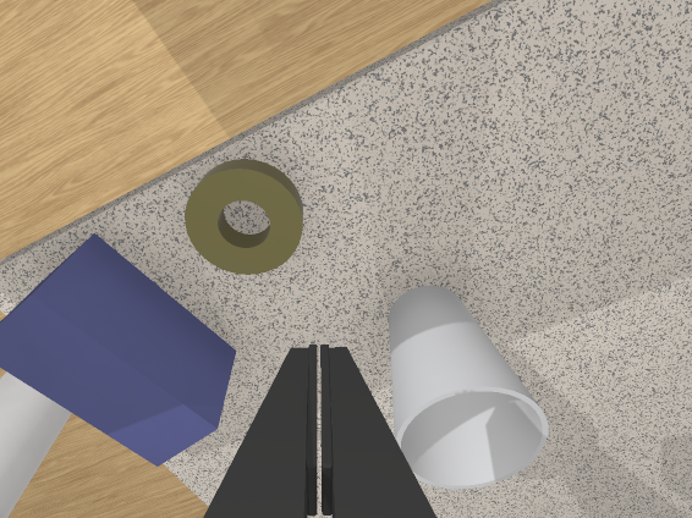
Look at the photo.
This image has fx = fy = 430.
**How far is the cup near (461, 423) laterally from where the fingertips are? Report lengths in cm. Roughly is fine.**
right: 9

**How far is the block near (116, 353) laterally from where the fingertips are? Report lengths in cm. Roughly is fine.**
left: 11

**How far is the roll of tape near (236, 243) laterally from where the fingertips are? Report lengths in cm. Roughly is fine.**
left: 5

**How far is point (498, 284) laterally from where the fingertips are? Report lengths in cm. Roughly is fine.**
right: 13

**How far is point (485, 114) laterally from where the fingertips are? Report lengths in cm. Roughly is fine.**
right: 10

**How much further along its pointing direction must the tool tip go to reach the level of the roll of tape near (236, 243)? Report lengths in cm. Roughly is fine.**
15

